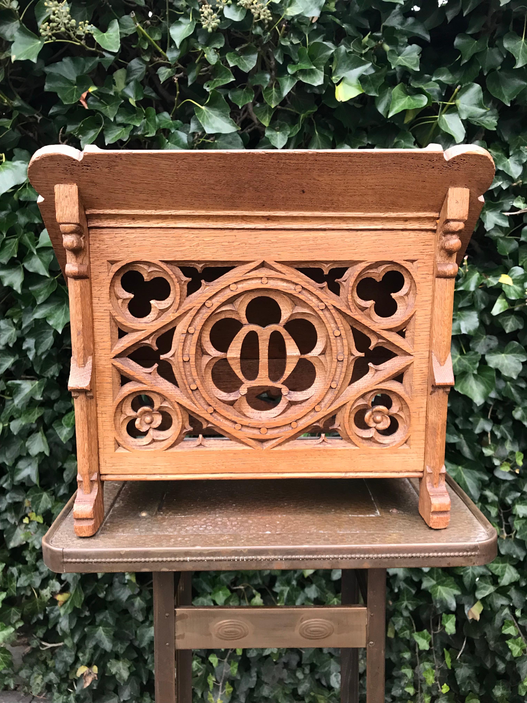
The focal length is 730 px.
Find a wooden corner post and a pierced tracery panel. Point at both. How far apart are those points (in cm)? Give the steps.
Wooden corner post: pixel (80, 358), depth ~ 69.0 cm
Pierced tracery panel: pixel (261, 351), depth ~ 72.6 cm
Gap across the image ~ 17.1 cm
Depth gap = 72.6 - 69.0 = 3.6 cm
Total distance = sqrt(gap across the image**2 + depth gap**2) = sqrt(17.1**2 + 3.6**2) = 17.5 cm
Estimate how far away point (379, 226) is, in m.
0.692
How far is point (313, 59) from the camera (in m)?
0.941
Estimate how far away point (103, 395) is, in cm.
70.9
